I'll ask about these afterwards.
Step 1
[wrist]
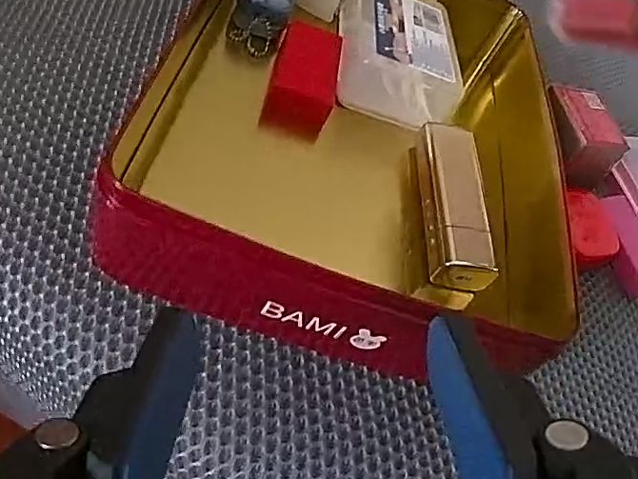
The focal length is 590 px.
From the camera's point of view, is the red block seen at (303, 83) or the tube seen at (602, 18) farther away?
the red block
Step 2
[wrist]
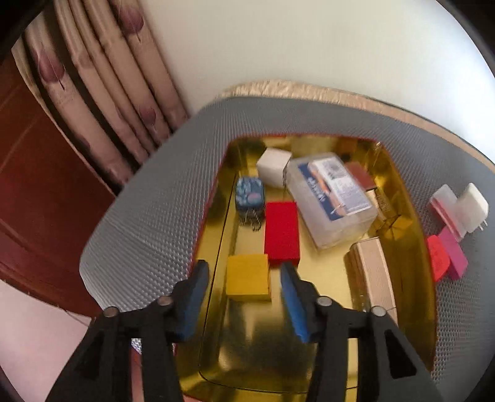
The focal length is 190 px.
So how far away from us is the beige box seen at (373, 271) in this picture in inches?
4.6 inches
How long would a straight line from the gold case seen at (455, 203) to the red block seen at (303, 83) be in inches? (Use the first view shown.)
3.6 inches
